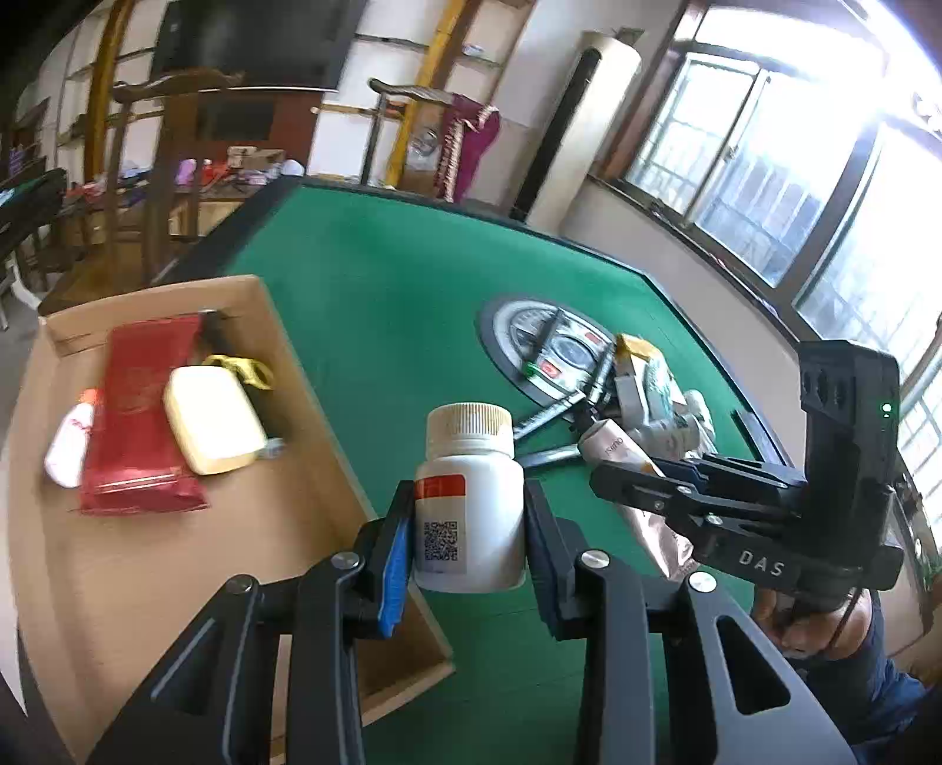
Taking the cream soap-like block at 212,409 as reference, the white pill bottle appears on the right side in the photo.
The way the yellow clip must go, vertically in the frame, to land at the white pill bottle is down.
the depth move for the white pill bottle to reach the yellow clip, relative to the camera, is farther
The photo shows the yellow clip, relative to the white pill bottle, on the left.
